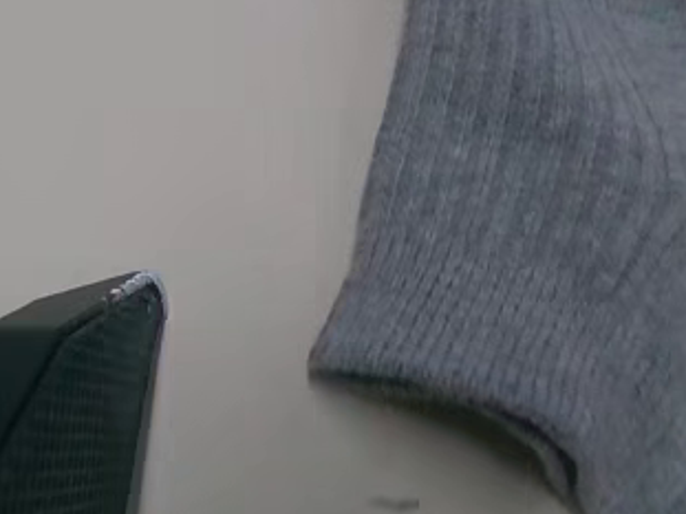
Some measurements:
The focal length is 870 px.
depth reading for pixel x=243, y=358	98 mm.
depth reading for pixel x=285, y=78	110 mm.
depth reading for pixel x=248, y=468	95 mm.
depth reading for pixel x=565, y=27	115 mm.
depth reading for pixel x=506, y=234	103 mm.
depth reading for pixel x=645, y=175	108 mm.
